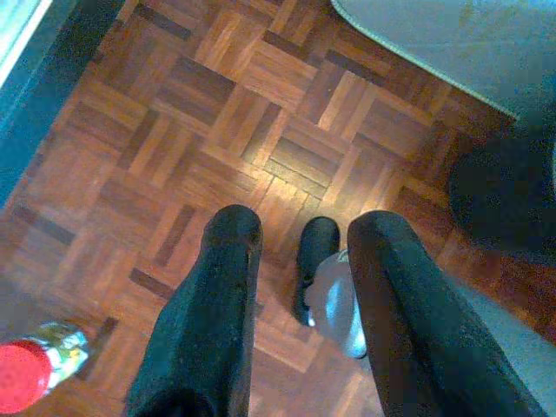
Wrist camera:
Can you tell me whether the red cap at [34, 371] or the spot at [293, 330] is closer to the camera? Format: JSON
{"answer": "red cap at [34, 371]"}
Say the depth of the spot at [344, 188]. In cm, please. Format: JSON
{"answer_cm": 67.2}
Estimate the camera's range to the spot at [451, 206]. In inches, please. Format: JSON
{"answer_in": 26.6}
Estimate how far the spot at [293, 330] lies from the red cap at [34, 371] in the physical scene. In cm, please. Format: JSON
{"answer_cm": 41.3}
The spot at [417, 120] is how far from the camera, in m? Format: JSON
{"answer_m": 0.682}
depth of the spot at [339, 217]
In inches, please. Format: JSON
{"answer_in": 26.3}
